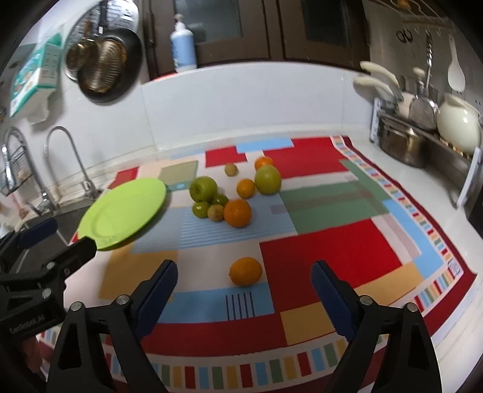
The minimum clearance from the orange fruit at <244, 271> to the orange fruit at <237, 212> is 7 centimetres.
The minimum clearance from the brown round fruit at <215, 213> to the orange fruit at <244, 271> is 10 centimetres.
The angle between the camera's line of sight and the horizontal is 35°.
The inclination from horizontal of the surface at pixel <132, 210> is 1°.
